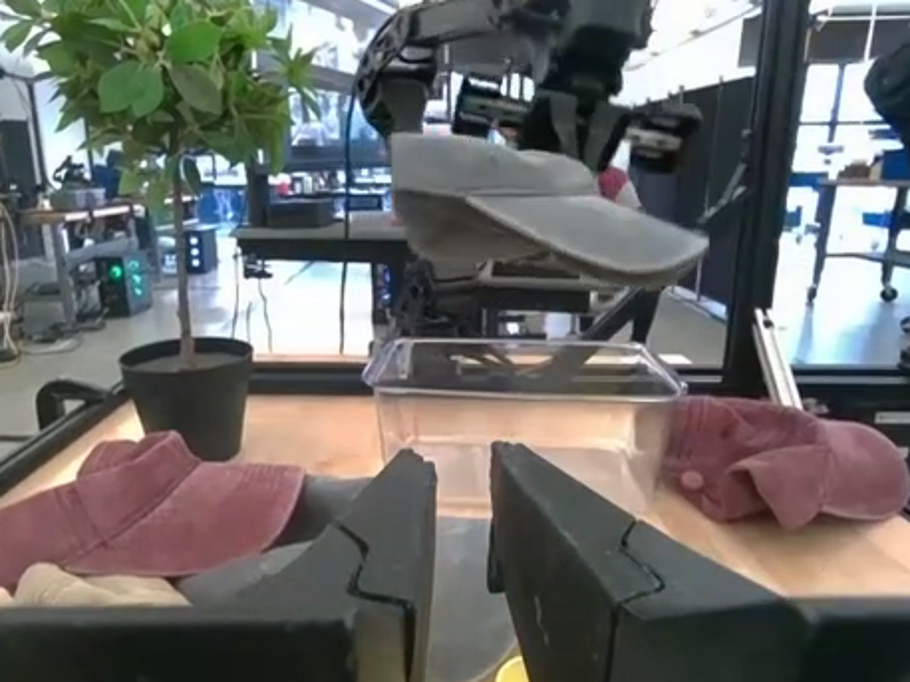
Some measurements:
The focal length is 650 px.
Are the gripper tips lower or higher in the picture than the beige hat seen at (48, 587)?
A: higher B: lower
A

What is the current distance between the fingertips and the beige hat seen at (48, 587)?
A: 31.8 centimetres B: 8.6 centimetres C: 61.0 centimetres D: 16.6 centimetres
A

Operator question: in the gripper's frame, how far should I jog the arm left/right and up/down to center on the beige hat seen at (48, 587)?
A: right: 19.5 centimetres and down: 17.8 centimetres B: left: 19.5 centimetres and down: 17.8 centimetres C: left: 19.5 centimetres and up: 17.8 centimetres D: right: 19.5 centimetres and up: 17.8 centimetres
B

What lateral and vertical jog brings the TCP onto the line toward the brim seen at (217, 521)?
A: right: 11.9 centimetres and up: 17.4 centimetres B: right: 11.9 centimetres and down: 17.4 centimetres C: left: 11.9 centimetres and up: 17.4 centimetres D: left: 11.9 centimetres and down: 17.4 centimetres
D

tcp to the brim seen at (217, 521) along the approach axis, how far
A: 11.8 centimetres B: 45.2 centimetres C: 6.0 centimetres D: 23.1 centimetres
D

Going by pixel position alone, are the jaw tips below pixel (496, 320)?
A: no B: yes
B

